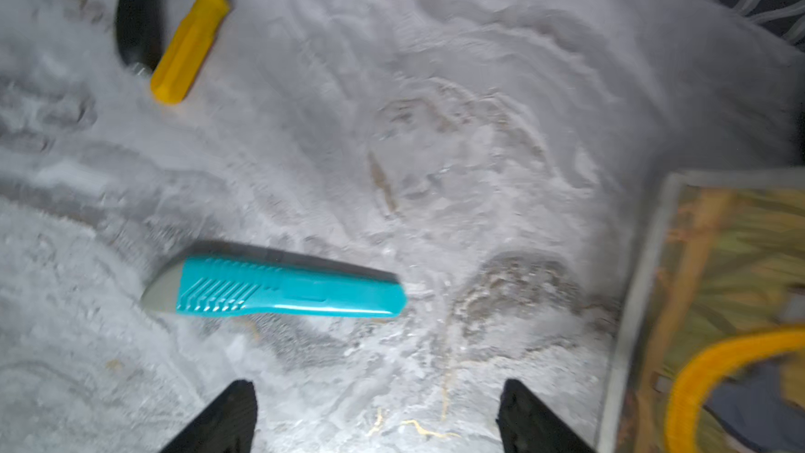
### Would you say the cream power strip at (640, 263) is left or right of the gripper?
Cream power strip not visible.

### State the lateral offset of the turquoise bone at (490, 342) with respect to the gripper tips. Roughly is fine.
Not visible.

### State the lateral offset of the ribbed teal art knife at (278, 287) with respect to the gripper tips. Roughly is fine.
Left by 62 millimetres.

